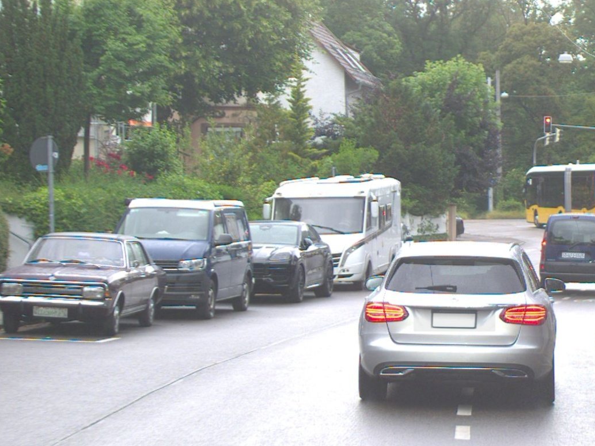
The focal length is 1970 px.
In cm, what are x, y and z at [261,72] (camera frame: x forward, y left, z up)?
(6503, 117, 493)

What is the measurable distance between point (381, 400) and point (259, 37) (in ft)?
155

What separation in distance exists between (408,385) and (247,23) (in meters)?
48.1

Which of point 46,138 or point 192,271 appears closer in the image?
point 192,271

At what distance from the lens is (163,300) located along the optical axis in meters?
29.9

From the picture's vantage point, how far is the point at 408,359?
16.6 meters

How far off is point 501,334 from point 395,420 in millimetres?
1149

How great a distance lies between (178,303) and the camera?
32.2 meters

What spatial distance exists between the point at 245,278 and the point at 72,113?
7717mm

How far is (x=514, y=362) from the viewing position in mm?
16406

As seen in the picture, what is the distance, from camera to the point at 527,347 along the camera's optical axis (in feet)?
54.2

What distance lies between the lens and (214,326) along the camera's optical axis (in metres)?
31.4

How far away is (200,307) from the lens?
32.8 m

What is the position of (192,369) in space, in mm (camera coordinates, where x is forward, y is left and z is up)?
(21951, 1173, -1623)

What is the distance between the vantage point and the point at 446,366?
54.0 feet

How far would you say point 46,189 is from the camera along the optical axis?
1592 inches

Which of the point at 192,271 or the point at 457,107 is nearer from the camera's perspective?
the point at 192,271

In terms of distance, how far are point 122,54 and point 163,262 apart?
12.8 meters

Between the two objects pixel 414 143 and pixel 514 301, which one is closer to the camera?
pixel 514 301

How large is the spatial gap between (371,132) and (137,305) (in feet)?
163

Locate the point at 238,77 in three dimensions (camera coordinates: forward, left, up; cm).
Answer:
(6501, 196, 476)

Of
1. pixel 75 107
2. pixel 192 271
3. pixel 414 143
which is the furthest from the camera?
pixel 414 143

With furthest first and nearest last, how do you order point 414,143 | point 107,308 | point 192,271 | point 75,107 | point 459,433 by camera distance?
1. point 414,143
2. point 75,107
3. point 192,271
4. point 107,308
5. point 459,433
